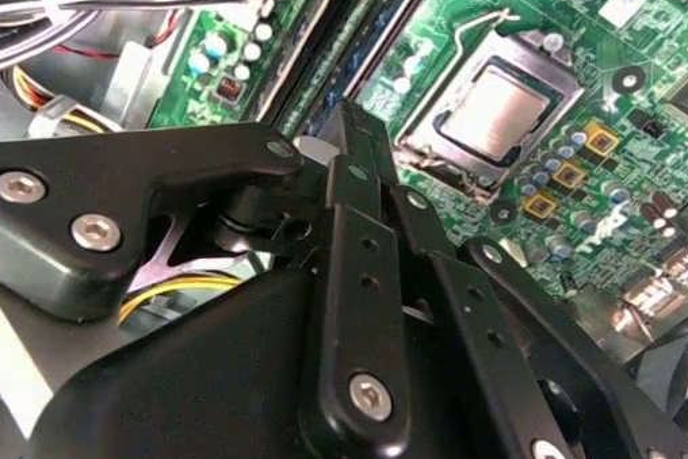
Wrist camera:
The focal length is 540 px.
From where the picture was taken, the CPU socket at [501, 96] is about 8.1 inches away.
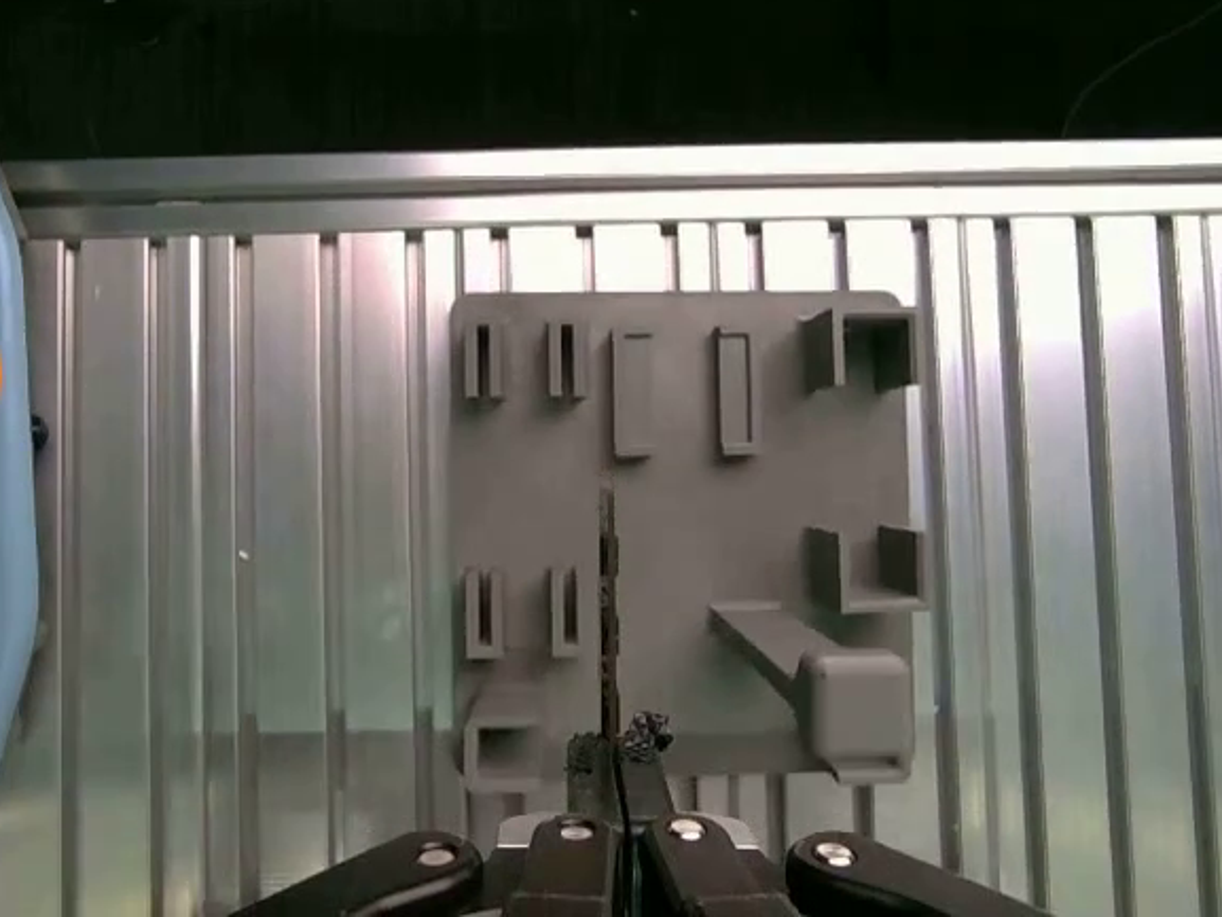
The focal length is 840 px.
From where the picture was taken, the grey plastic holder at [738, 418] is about 14.6 inches away.
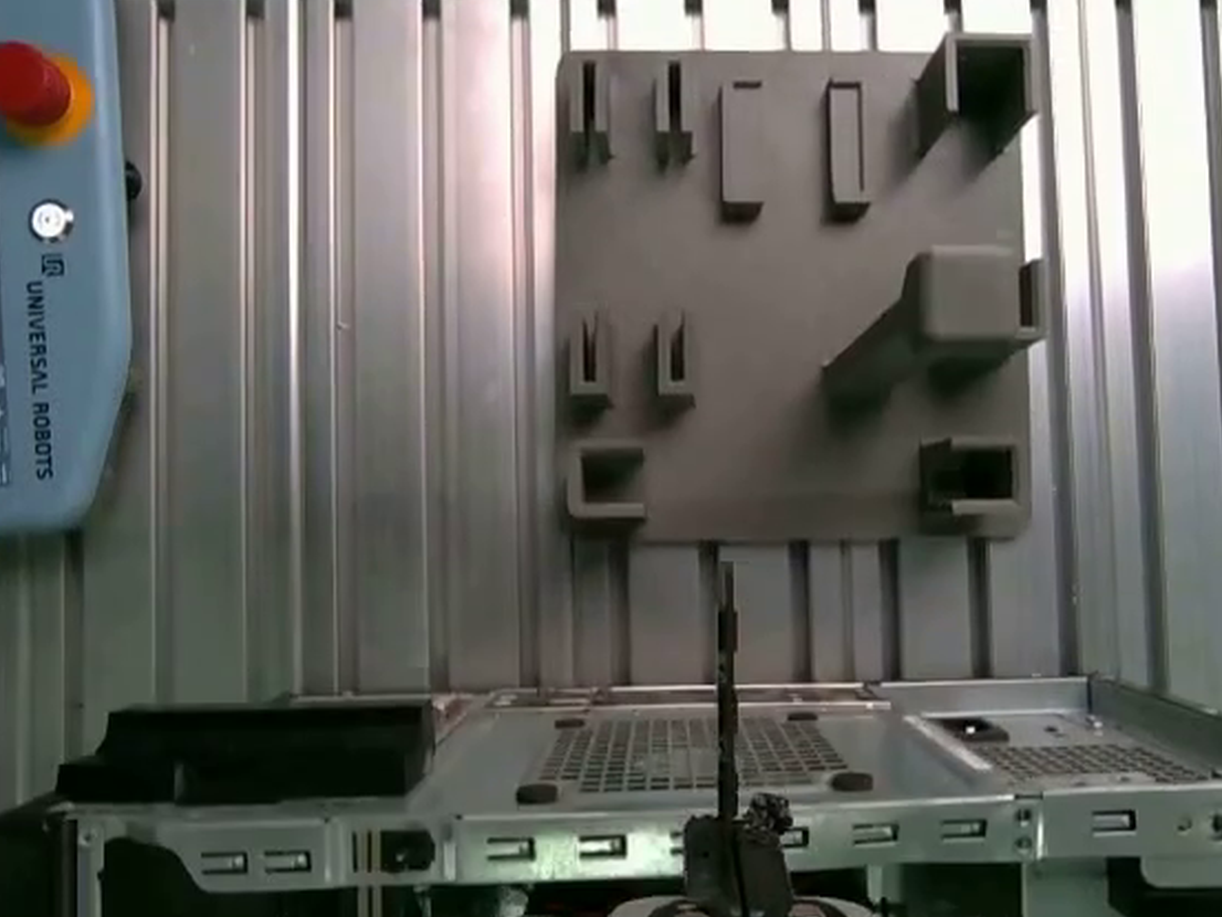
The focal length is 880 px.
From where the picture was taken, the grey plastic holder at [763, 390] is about 15.1 inches away.
